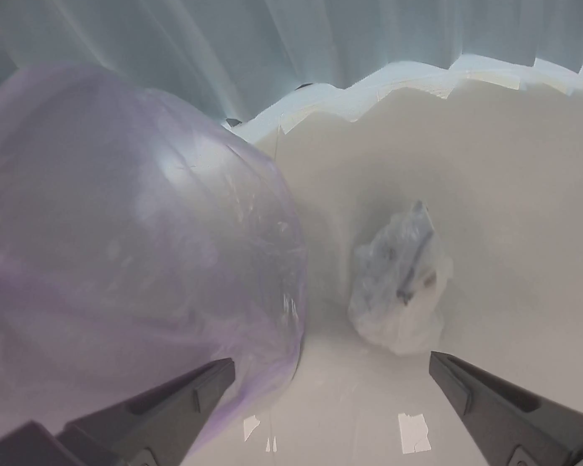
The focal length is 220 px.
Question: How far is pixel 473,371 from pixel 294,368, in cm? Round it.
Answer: 17 cm

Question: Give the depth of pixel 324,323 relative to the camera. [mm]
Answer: 189 mm

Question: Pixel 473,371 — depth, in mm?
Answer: 50 mm

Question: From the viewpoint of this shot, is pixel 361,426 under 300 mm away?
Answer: Yes

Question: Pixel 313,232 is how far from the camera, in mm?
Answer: 252 mm

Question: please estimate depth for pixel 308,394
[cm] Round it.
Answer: 16 cm

